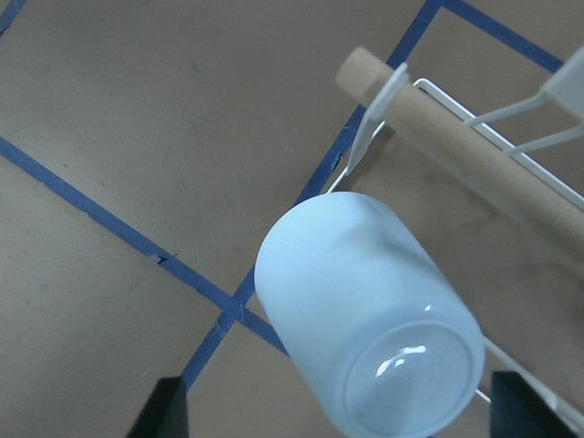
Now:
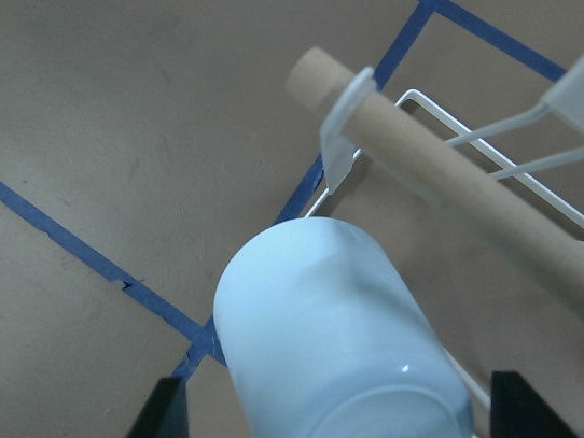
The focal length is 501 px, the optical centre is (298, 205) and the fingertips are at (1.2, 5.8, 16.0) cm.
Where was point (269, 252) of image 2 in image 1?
[306, 221]
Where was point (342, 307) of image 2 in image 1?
[374, 262]
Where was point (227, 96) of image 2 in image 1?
[252, 85]
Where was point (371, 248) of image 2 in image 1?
[392, 217]
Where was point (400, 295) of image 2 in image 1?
[420, 253]
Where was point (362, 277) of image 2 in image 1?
[389, 238]
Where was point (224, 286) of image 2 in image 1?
[266, 252]
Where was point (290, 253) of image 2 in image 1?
[326, 221]
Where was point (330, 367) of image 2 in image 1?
[367, 309]
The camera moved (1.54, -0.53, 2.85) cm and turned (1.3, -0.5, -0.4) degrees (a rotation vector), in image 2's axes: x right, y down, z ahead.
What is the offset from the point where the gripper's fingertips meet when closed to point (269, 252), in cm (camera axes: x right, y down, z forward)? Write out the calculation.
Match in image 1: (306, 221)
Lens distortion: small
Corrected for the turn = (306, 221) rotated by (-1.3, 0.5, 0.4) degrees = (310, 232)
Disparity in x = 310 - 269 = 41 px
Pixels from centre = 310 - 298 = 12 px
Depth = (focal length * move right - pixels from centre * move ahead) / disparity = (501 * 1.54 - 12 * 2.85) / 41 = (771.54 - 34.2) / 41 = 737.34 / 41 = 18.0 cm
Right of the camera = (x - centre x) * depth / focal length = (269 - 298) * 18.0 / 501 = -1.0 cm
Down from the camera = (y - centre y) * depth / focal length = (252 - 205) * 18.0 / 501 = 1.7 cm
From the fingertips = (right, down, depth) - fingertips = (-1.0, 1.7, 18.0) - (1.2, 5.8, 16.0) = (-2.2, -4.1, 2.0) cm
Between the fingers? no
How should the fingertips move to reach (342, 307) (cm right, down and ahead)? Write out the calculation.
Match in image 1: (374, 262)
Lens distortion: small
Corrected for the turn = (374, 262) rotated by (-1.3, 0.5, 0.4) degrees = (378, 274)
Disparity in x = 378 - 342 = 36 px
Pixels from centre = 378 - 298 = 80 px
Depth = (focal length * move right - pixels from centre * move ahead) / disparity = (501 * 1.54 - 80 * 2.85) / 36 = (771.54 - 228) / 36 = 543.54 / 36 = 15.1 cm
Right of the camera = (x - centre x) * depth / focal length = (342 - 298) * 15.1 / 501 = 1.3 cm
Down from the camera = (y - centre y) * depth / focal length = (307 - 205) * 15.1 / 501 = 3.1 cm
From the fingertips = (right, down, depth) - fingertips = (1.3, 3.1, 15.1) - (1.2, 5.8, 16.0) = (0.1, -2.7, -0.9) cm
Between the fingers? no
